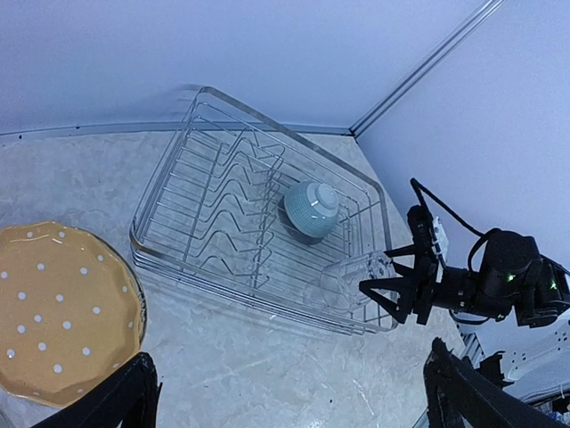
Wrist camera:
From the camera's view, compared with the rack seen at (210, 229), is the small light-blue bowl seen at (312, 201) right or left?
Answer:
Right.
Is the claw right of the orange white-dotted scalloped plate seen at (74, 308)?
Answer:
Yes.
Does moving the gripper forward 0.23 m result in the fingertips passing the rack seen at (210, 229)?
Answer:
No.
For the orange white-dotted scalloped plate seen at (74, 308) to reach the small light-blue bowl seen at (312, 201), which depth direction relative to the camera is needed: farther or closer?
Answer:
Farther.
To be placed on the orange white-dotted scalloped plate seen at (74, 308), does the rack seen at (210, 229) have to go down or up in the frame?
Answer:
Down.
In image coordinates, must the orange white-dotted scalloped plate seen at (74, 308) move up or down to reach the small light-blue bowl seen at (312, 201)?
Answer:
Up.
